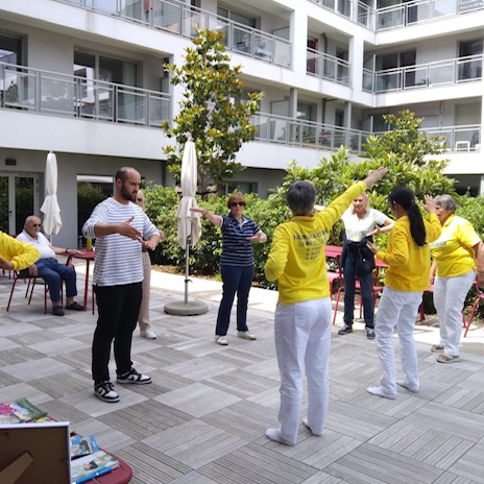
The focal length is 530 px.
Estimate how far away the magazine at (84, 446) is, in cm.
210.4
